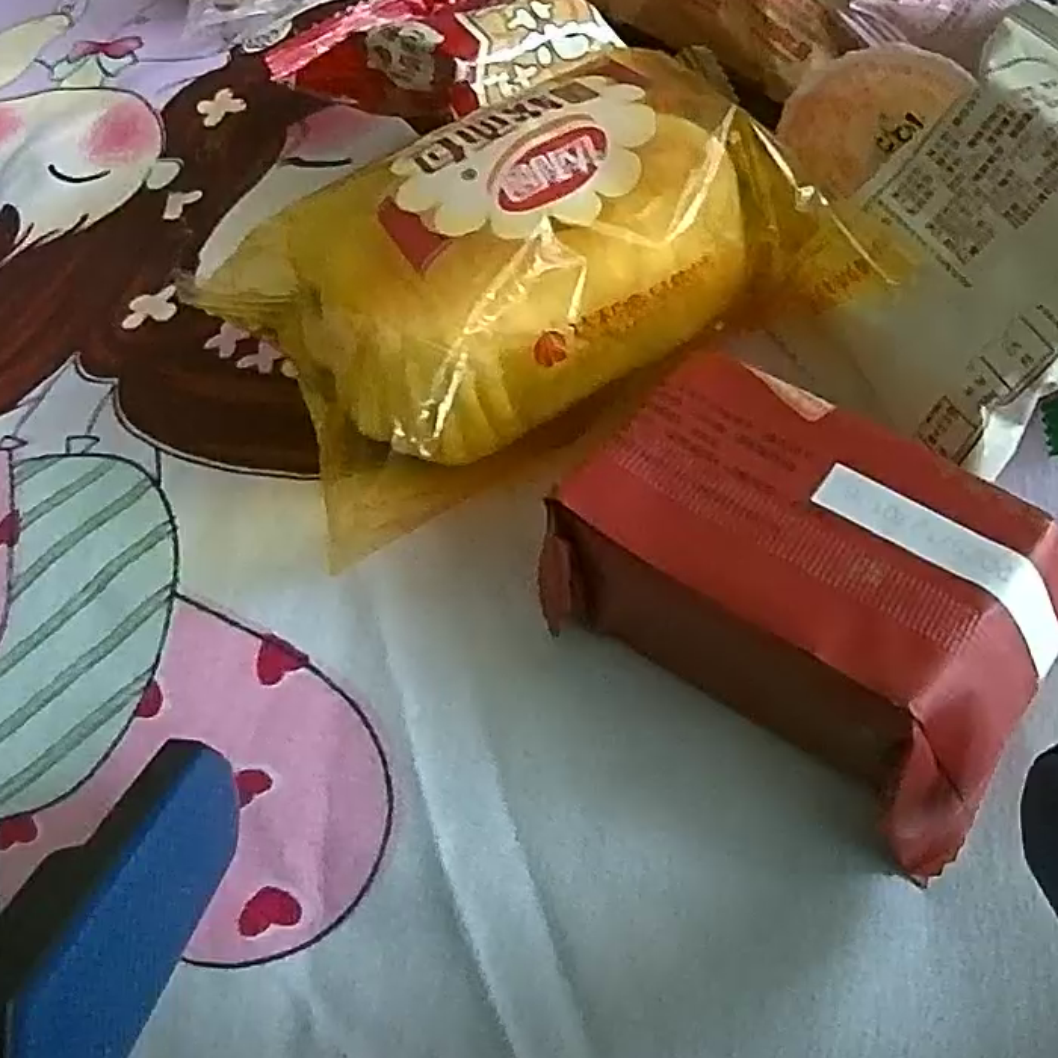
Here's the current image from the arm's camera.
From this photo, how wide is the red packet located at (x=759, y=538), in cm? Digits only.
4.5
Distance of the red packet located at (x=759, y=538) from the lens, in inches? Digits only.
4.7
